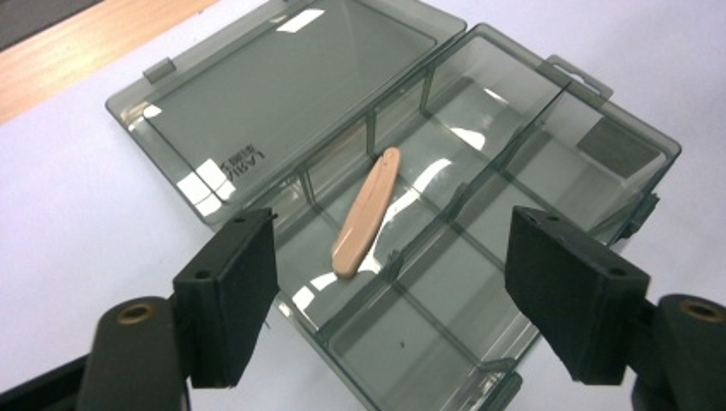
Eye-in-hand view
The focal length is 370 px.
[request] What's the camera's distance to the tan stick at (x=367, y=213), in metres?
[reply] 0.204 m.
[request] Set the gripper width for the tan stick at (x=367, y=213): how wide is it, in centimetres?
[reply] 1.8 cm wide.
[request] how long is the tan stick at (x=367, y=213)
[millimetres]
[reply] around 80 mm
